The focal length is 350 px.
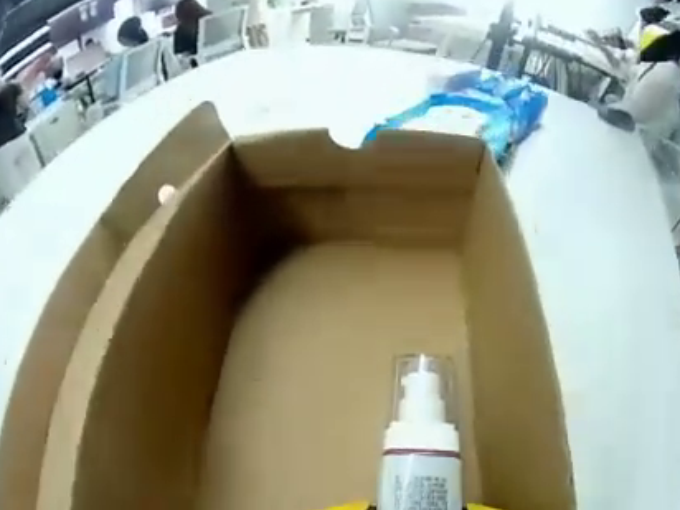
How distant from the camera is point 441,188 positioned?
0.673 ft

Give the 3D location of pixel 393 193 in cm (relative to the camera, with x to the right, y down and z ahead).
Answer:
(3.2, -3.9, 21.4)

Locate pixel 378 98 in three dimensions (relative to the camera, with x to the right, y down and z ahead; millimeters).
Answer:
(45, -241, 492)

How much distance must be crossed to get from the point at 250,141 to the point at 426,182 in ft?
0.36

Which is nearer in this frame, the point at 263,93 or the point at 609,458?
the point at 609,458

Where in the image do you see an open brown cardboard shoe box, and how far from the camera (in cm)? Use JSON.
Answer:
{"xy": [122, 411], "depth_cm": 11.8}

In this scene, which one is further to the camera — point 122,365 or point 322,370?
point 322,370

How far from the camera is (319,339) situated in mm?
200

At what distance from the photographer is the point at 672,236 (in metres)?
0.27

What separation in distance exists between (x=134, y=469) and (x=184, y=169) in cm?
19.1

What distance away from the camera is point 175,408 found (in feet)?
0.50

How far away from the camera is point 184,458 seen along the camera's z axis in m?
0.15

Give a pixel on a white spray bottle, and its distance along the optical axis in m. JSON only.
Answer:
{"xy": [420, 461], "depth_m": 0.093}

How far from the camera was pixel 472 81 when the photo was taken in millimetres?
423

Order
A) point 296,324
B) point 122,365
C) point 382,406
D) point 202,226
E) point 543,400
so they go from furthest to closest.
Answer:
1. point 296,324
2. point 202,226
3. point 382,406
4. point 122,365
5. point 543,400

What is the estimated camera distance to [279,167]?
0.697 ft

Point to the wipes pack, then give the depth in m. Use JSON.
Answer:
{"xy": [461, 111], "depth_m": 0.347}

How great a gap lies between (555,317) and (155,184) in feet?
1.01

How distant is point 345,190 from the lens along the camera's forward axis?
0.22 m

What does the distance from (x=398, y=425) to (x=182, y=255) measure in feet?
0.45
